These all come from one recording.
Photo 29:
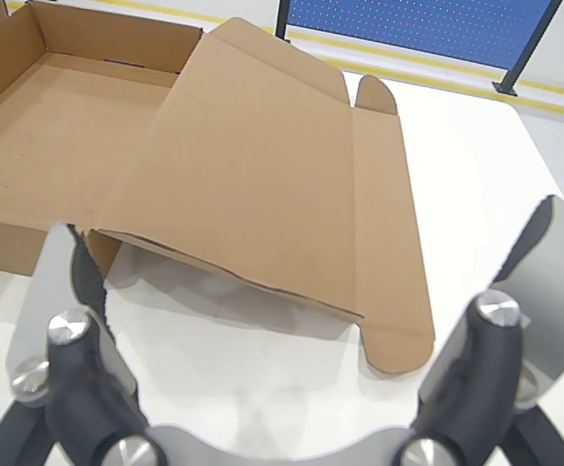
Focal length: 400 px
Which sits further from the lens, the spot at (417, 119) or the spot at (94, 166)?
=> the spot at (417, 119)
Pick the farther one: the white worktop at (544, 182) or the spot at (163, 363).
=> the white worktop at (544, 182)
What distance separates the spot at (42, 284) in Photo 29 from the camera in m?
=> ~0.095 m
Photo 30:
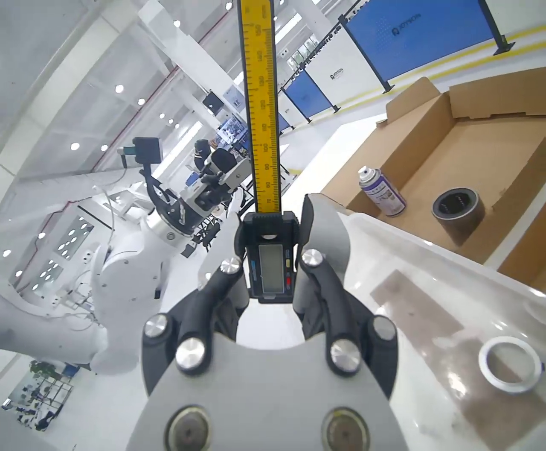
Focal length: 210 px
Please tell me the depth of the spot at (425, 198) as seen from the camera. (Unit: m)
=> ~0.355 m
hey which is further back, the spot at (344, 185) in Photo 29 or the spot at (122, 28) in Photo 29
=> the spot at (122, 28) in Photo 29
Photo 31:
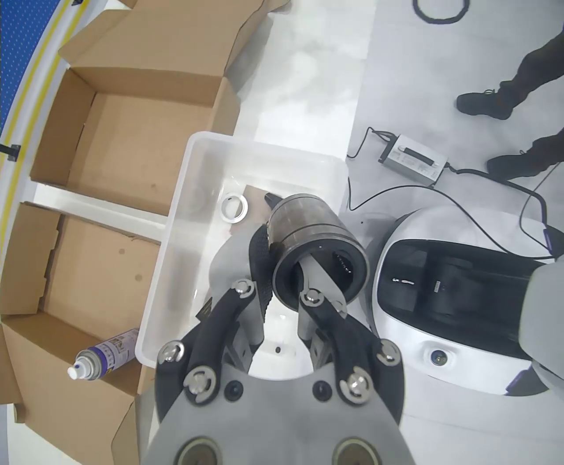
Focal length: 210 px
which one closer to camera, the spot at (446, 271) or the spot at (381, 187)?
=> the spot at (446, 271)
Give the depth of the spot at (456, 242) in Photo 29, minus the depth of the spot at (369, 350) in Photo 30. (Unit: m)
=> 0.328 m
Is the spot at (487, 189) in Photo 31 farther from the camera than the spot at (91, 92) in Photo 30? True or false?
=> false
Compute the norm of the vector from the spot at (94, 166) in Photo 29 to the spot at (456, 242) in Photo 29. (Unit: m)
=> ~0.363 m
